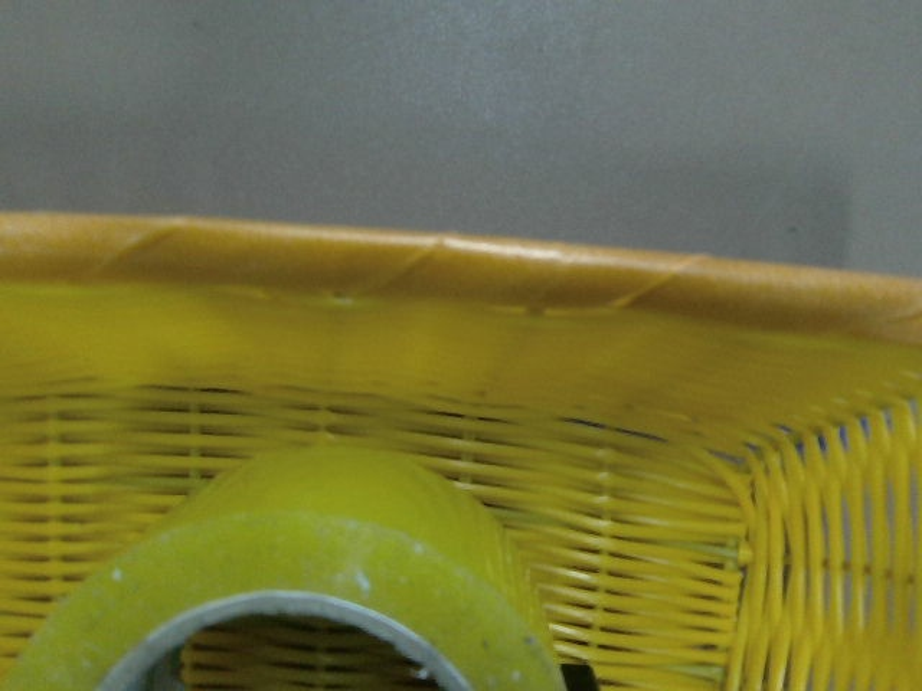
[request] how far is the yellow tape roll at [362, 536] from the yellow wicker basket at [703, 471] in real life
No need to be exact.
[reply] About 108 mm.
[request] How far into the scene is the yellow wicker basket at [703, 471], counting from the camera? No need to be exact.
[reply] About 177 mm.
